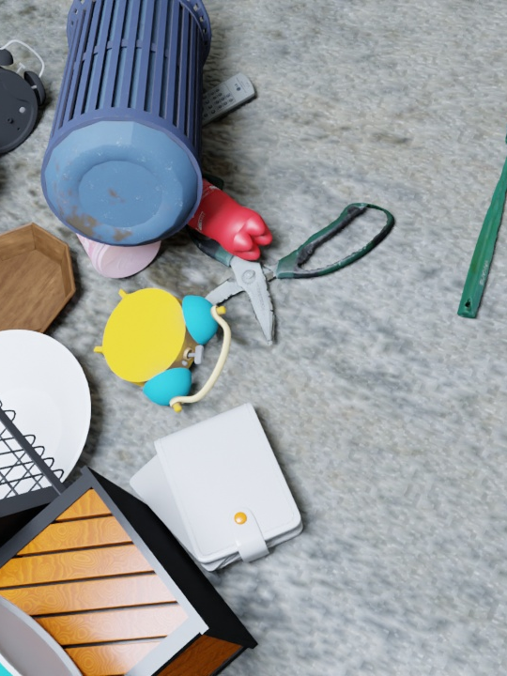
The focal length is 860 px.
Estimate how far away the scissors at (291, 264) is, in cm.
77.0
